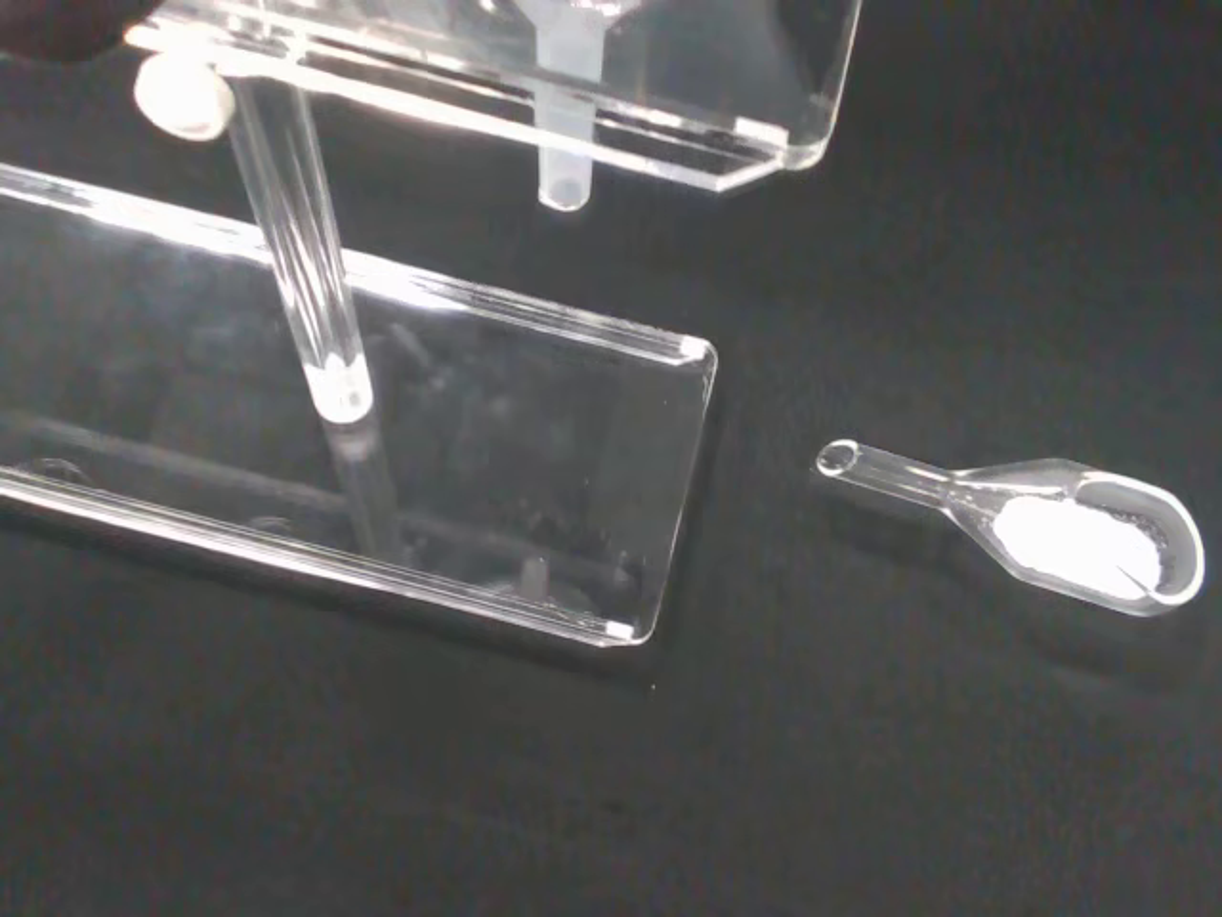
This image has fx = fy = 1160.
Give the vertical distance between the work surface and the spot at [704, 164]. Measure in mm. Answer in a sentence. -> It's 178 millimetres up.
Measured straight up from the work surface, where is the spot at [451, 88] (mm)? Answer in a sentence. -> It's 178 millimetres up.
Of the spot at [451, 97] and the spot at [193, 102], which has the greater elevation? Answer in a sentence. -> It's the spot at [451, 97].
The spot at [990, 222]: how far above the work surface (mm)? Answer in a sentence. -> Its height is 0 millimetres.
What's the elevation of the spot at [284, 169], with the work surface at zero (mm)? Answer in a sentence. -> Its height is 107 millimetres.
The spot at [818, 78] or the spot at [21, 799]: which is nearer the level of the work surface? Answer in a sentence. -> It's the spot at [21, 799].
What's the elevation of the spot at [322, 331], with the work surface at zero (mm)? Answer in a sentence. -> It's 49 millimetres up.
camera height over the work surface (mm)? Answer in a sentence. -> The camera is at 297 millimetres.
